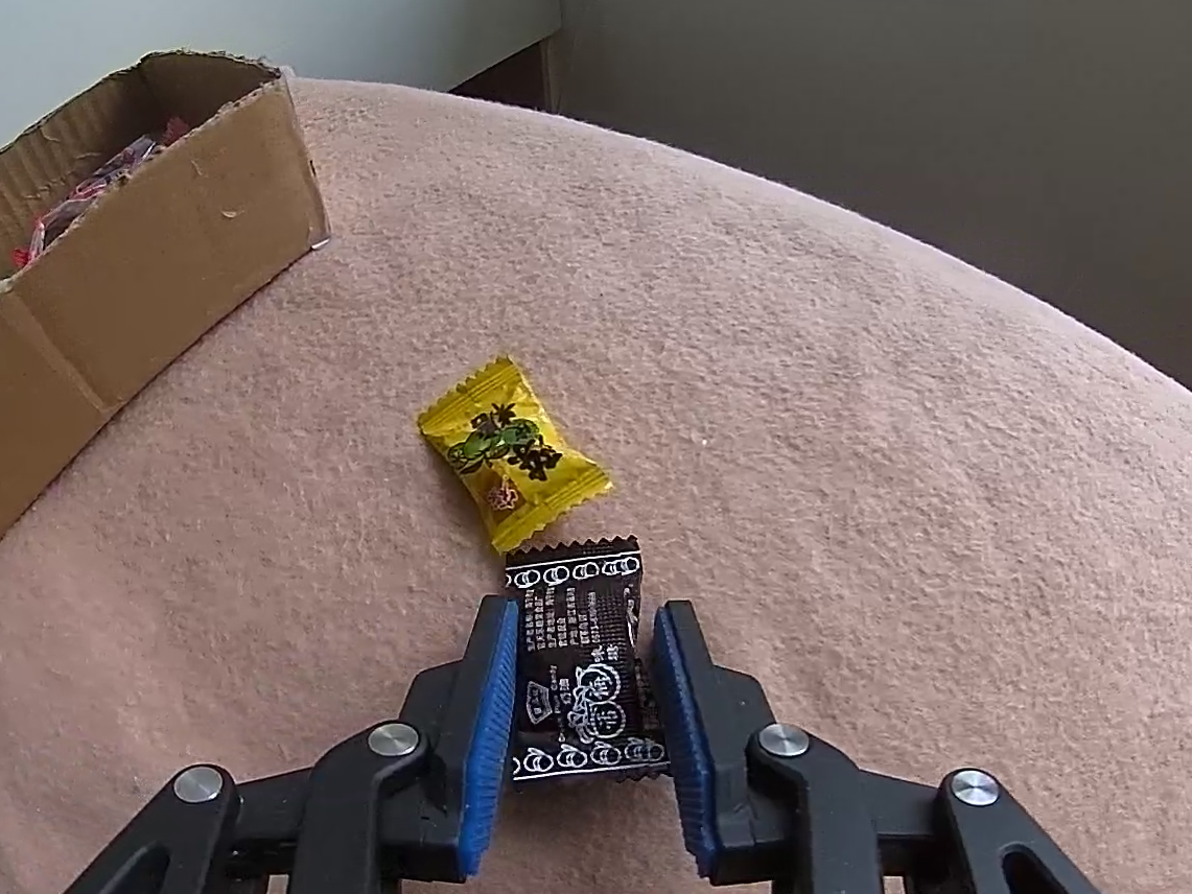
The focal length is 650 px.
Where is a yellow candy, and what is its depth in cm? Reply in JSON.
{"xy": [490, 424], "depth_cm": 14.8}
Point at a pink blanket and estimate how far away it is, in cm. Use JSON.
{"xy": [926, 504], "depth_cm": 13.8}
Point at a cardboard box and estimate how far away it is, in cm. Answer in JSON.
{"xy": [206, 221], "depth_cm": 15.7}
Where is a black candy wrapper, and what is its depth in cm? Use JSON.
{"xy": [583, 698], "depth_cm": 11.2}
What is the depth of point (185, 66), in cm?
19.7
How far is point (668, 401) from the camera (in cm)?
15.8
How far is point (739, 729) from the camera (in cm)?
8.3
